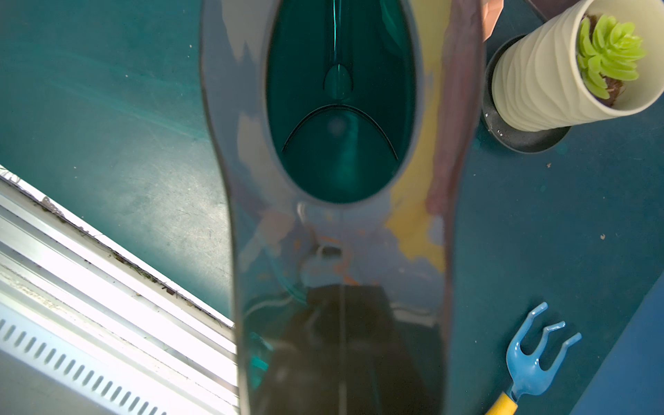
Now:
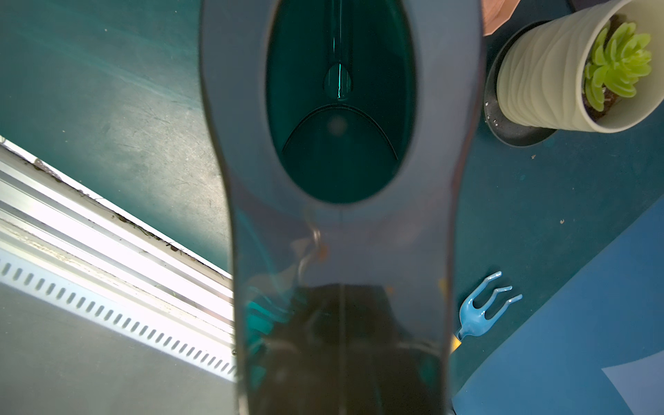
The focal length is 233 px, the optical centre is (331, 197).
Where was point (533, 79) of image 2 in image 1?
[527, 80]
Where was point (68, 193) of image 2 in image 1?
[70, 232]
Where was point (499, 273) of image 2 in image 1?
[544, 305]
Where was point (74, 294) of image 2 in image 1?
[53, 350]
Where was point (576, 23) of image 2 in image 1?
[556, 24]
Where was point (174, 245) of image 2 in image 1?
[170, 286]
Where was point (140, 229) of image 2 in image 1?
[137, 268]
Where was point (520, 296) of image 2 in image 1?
[578, 335]
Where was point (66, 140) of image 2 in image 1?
[75, 176]
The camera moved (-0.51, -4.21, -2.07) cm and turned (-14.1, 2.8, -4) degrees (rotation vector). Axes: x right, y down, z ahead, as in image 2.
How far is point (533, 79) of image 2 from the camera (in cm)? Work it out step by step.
Match in image 1: (527, 80)
Lens distortion: small, but non-square pixels can throw off triangulation
Estimated depth ≈ 23.7 cm
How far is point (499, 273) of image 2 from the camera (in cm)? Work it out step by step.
Match in image 1: (544, 305)
Lens distortion: small, but non-square pixels can throw off triangulation
Estimated depth ≈ 37.7 cm
